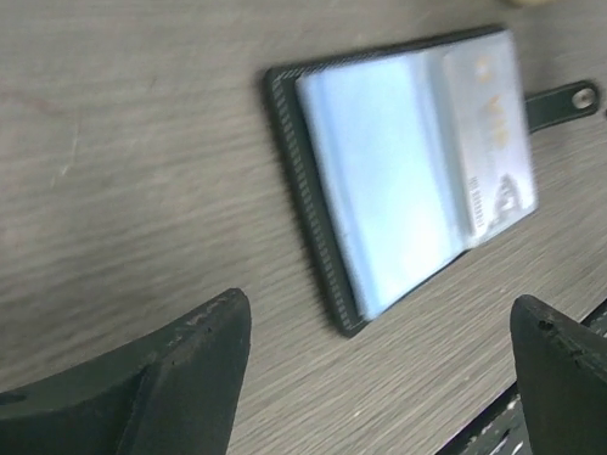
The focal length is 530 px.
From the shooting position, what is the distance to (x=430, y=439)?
0.246 meters

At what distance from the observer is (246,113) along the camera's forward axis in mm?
183

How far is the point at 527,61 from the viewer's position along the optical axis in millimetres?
285

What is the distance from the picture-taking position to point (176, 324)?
0.391ft

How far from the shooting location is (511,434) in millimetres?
289

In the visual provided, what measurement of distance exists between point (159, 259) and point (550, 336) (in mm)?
115

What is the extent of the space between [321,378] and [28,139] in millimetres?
127

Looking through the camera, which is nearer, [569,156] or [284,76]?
[284,76]

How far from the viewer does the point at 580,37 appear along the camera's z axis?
0.324m

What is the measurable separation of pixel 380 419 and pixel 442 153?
12.0 centimetres

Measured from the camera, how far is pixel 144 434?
3.46 inches

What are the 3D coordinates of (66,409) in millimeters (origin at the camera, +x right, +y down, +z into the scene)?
(-29, 23, 70)

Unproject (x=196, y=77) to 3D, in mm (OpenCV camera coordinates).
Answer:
(-33, -47, 173)

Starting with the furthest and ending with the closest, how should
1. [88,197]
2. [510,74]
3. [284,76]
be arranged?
[510,74] > [284,76] > [88,197]

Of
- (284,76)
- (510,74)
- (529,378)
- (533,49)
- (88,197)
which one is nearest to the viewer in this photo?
(529,378)

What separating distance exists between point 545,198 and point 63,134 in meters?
0.260

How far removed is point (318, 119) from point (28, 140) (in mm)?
88

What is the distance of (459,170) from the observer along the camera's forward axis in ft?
0.774

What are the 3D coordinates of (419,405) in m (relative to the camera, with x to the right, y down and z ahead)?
(0.055, 0.084, 0.240)

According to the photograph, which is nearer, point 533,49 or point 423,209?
point 423,209

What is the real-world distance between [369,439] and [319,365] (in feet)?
0.152

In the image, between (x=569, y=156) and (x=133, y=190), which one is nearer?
(x=133, y=190)

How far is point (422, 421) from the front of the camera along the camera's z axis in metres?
0.242
